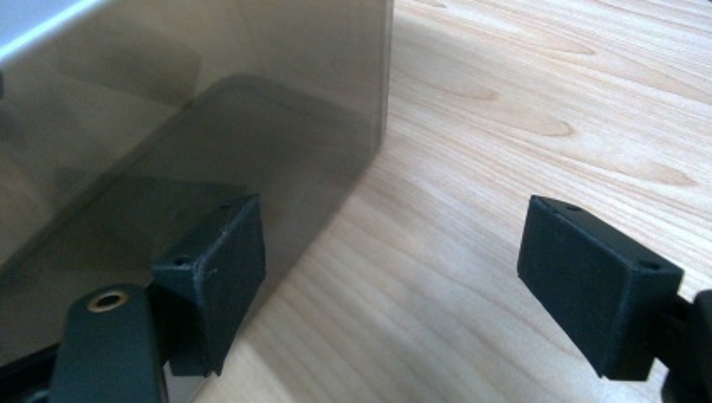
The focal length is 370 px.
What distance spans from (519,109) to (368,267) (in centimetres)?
11.5

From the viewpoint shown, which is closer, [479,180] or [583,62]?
[479,180]

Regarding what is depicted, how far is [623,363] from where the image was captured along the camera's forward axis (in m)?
0.069

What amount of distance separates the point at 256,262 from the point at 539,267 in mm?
72

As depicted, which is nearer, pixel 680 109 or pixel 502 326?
pixel 502 326

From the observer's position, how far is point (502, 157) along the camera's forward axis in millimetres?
171

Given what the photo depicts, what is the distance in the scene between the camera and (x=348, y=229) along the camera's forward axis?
6.31 inches

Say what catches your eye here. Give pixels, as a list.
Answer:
- tinted box wall (192, 109)

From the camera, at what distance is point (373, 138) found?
0.176 m

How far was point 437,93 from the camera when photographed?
201 mm

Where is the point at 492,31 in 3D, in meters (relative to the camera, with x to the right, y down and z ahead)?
(0.086, -0.107, 0.225)

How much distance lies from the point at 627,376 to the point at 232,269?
0.267 feet

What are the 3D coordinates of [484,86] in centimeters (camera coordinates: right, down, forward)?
(7.1, -6.3, 19.9)

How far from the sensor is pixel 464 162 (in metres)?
0.173

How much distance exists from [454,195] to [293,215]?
0.072m

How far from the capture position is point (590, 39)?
0.690 ft

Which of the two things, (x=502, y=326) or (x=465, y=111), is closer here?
(x=502, y=326)

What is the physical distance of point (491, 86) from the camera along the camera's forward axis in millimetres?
198
